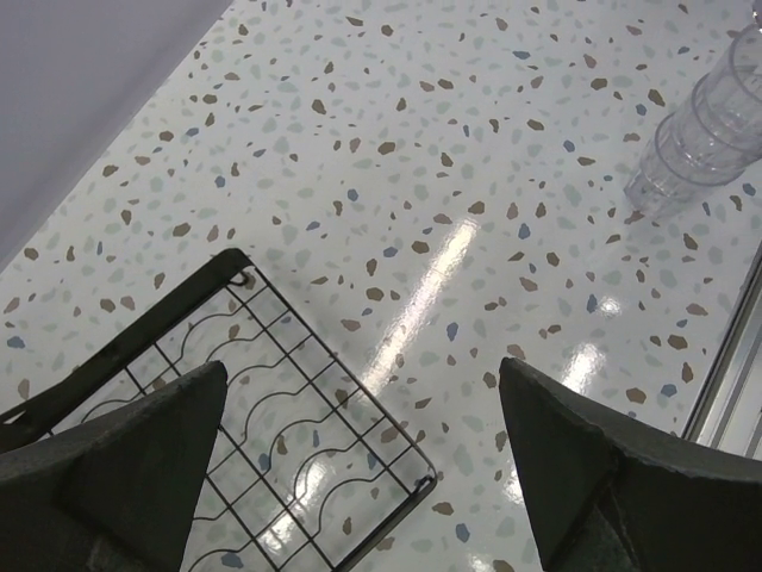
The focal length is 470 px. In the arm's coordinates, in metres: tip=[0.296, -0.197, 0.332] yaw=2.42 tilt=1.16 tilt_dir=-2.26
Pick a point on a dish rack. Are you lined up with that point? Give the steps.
Dish rack: pixel (316, 471)
Where the gripper would land if it went straight down: (402, 417)
Error right in the picture ≈ -0.082 m
Error up in the picture ≈ -0.049 m
Picture right, in the arm's axes = (cos(yaw), sin(yaw)) = (cos(2.42), sin(2.42)) = (-0.751, 0.661)
Picture up, in the arm's axes = (-sin(yaw), cos(yaw)) = (-0.661, -0.751)
Move = error right * picture right + error up * picture up = -0.082 * (-0.751, 0.661) + (-0.049) * (-0.661, -0.751) = (0.094, -0.017) m
Goal = tip + move = (0.296, -0.197) + (0.094, -0.017) = (0.390, -0.214) m
Distance to move = sqrt(0.094^2 + (-0.017)^2) = 0.096 m
Lined up (within 0.02 m)? 0.096 >= 0.02, so no
